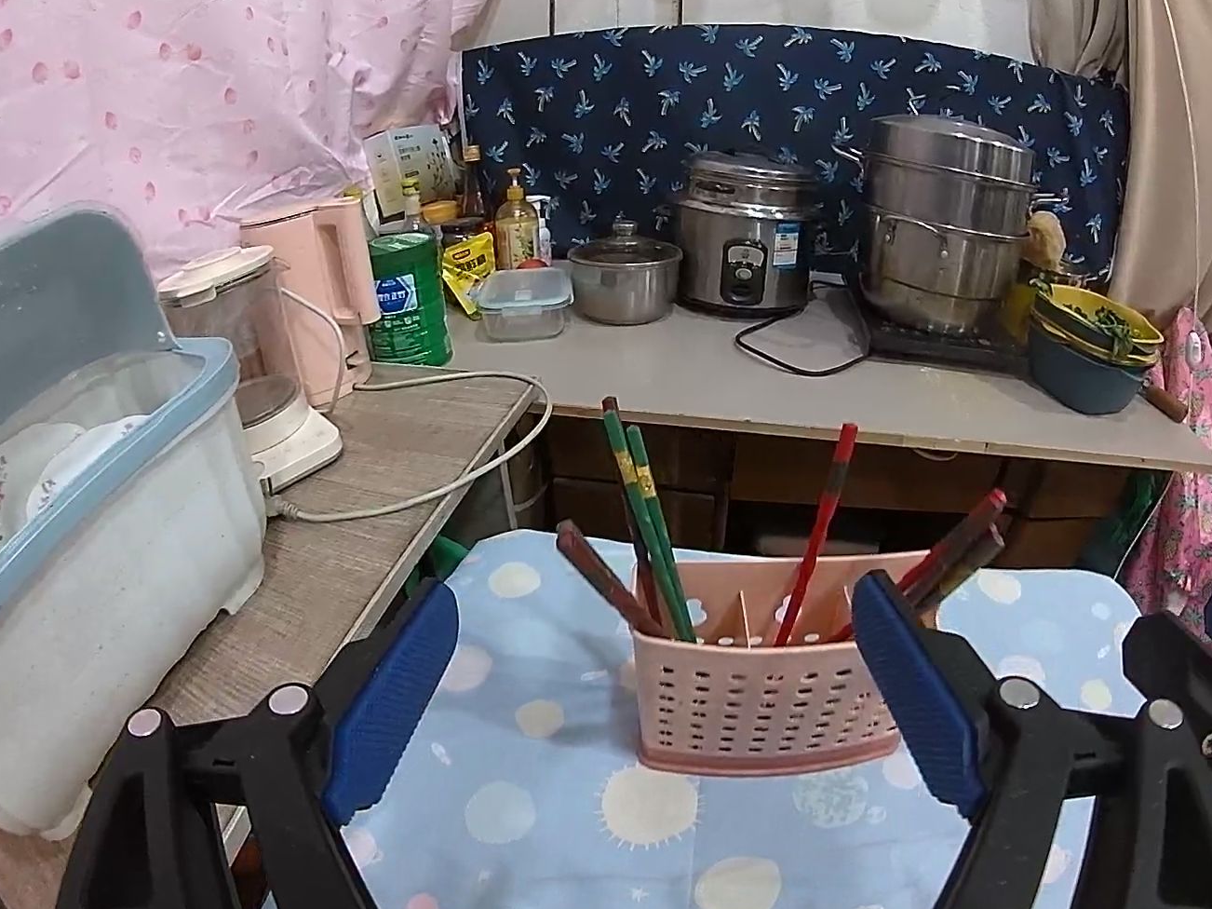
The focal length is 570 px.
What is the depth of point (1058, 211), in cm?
89.3
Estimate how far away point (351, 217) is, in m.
0.552
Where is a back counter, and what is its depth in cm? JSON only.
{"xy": [837, 391], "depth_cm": 73.0}
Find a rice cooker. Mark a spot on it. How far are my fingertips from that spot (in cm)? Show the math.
Where the fingertips would meet: at (649, 569), depth ≈ 13.1 cm
Rice cooker: at (746, 234), depth ≈ 86.0 cm
Forward = object depth − fingertip depth = 86.0 − 13.1 = 72.9 cm
Right of the fingertips ≈ 15.0 cm
Down from the fingertips ≈ -32.6 cm
Total distance = √(forward² + right² + down²) = √(72.9² + 15.0² + (-32.6)²) = 81.3 cm
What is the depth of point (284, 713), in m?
0.064
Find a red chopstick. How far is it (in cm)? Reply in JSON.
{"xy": [820, 533], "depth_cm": 30.4}
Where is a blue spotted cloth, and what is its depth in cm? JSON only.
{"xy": [554, 887], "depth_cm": 25.6}
